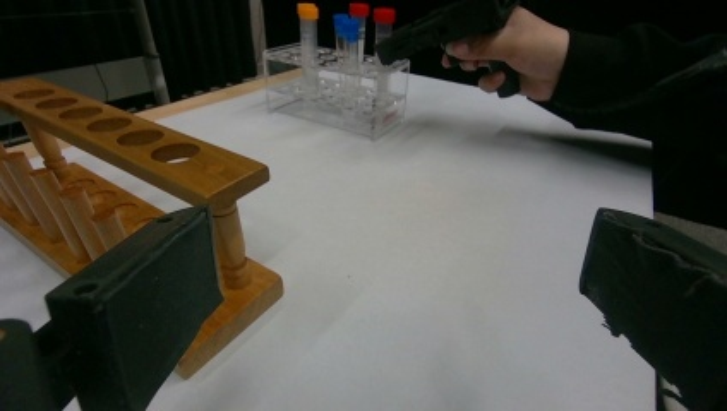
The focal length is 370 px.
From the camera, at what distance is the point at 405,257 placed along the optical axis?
0.833 feet

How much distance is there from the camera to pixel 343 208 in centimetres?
30.1

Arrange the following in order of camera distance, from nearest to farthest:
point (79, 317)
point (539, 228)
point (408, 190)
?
point (79, 317)
point (539, 228)
point (408, 190)

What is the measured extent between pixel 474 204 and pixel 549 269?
8.4 centimetres

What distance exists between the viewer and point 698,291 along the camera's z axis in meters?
0.06

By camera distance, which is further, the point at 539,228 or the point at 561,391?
the point at 539,228

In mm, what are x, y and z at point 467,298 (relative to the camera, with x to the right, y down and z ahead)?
(63, 56, 225)

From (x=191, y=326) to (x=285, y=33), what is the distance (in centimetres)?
160.6

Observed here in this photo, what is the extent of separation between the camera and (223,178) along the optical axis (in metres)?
0.16

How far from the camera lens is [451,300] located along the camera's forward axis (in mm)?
223

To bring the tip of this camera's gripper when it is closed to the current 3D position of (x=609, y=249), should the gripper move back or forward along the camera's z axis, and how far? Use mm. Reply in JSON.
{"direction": "back", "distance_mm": 33}

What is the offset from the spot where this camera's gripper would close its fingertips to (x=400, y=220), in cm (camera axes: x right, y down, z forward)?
(1.9, 0.3, 17.7)

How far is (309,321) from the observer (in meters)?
0.21

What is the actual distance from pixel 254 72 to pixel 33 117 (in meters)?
2.71

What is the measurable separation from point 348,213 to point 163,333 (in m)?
0.23

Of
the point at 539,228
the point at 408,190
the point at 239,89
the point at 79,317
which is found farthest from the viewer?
the point at 239,89

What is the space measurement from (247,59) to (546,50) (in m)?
2.63

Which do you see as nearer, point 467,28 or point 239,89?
point 467,28

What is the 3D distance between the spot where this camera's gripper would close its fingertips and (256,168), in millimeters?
87

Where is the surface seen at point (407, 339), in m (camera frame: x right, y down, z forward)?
(0.023, 0.072, 0.199)

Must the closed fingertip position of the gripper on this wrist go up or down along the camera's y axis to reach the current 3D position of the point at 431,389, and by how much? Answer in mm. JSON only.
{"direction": "down", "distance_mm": 80}

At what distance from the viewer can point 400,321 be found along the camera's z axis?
8.23 inches

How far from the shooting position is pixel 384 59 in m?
0.39

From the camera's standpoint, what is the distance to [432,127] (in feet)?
1.49

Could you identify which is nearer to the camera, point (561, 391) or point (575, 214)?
point (561, 391)

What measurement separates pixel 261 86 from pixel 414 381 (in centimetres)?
57.5

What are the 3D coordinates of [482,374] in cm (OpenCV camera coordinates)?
(5.9, 8.4, 18.4)
